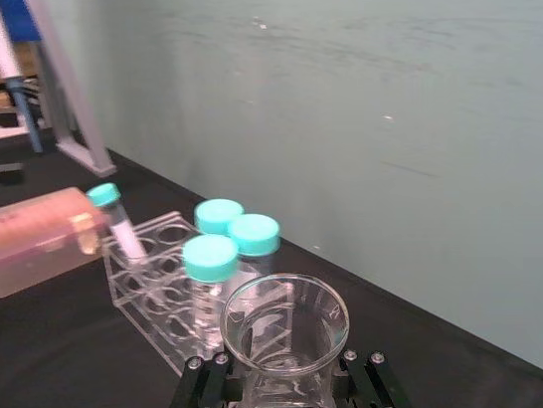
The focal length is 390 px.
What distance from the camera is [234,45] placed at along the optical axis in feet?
2.999

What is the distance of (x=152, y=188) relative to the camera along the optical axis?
58.6 centimetres

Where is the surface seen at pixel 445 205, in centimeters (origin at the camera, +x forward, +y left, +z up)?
(71.7, -31.7, -0.2)

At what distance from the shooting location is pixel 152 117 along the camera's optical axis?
1279 mm

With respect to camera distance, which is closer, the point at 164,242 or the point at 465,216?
the point at 164,242

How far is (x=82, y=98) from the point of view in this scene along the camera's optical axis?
1.897 feet

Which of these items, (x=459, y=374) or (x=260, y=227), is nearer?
(x=260, y=227)

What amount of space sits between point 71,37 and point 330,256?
50.45 inches

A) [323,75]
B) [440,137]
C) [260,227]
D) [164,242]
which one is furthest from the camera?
[323,75]

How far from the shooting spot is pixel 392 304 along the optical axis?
38.0 centimetres

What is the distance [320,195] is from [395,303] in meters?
0.540

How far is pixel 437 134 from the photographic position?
2.211 feet

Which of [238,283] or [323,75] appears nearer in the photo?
[238,283]

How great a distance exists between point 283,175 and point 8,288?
0.673 meters

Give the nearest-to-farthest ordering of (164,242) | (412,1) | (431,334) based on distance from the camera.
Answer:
1. (431,334)
2. (164,242)
3. (412,1)

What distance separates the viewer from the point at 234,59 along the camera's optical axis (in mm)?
930

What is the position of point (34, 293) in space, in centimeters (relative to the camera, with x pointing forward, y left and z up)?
(38.0, 23.2, -8.7)

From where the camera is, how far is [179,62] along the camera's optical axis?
1073mm

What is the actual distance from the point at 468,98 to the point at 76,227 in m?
0.591

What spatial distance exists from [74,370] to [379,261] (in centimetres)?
68.7

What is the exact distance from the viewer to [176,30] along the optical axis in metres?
1.029

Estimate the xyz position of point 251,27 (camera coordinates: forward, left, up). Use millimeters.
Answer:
(860, 46, 395)

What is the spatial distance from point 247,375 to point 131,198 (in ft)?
1.544
